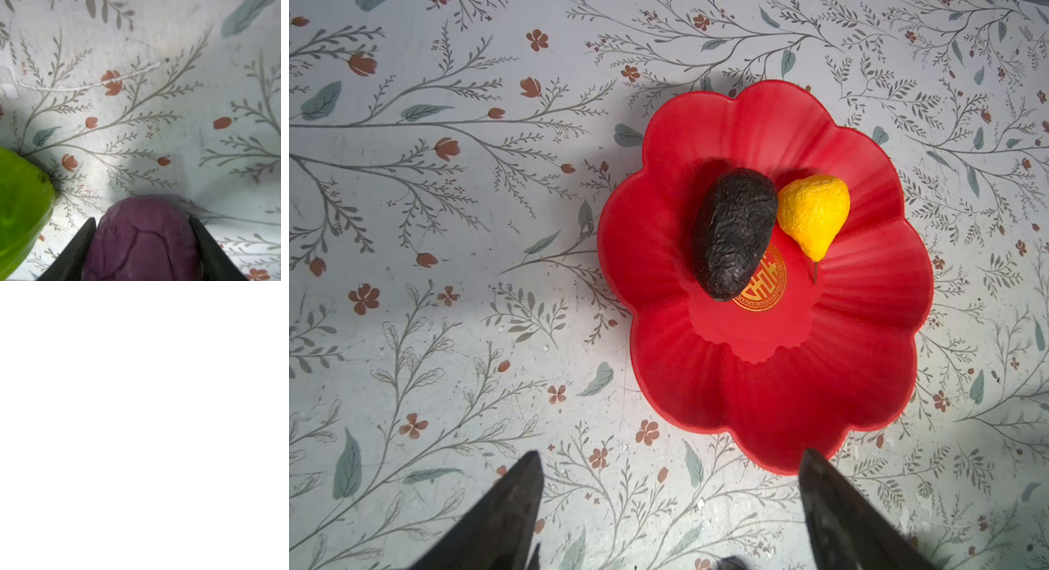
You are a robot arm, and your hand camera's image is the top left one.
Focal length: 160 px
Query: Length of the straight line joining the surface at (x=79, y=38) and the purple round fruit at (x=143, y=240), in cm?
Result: About 9.6 centimetres.
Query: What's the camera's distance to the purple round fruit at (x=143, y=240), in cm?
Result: Depth: 7.1 centimetres.
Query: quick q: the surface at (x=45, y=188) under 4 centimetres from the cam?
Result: no
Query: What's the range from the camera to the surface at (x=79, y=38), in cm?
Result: Close to 7.9 centimetres.
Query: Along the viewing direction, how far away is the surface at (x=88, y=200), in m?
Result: I'd estimate 0.113 metres.
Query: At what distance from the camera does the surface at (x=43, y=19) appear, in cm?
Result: 7.9 centimetres, roughly.
